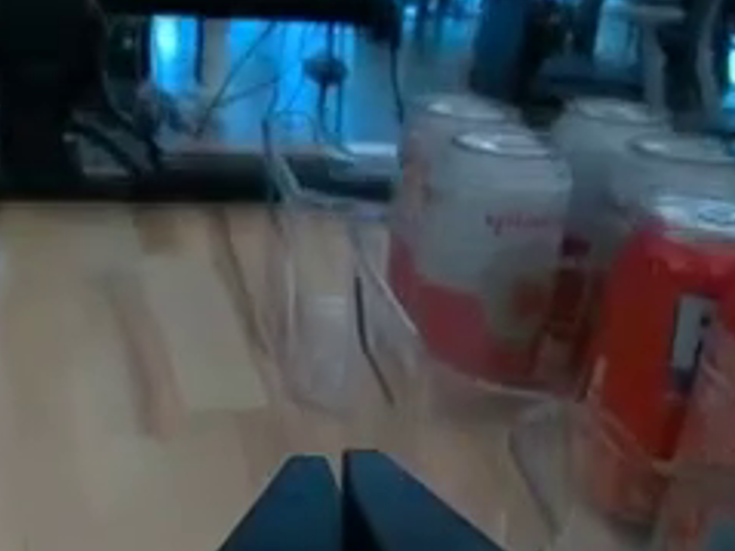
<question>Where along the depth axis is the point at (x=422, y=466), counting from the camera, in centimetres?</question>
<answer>44.3 centimetres</answer>
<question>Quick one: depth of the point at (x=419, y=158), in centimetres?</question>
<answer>49.2 centimetres</answer>
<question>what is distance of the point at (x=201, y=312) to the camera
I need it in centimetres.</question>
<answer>57.0 centimetres</answer>
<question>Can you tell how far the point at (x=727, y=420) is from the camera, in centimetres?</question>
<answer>33.9 centimetres</answer>
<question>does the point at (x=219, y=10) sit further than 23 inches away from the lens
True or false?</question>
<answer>true</answer>
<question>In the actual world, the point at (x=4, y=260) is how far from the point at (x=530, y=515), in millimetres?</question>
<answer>365 millimetres</answer>
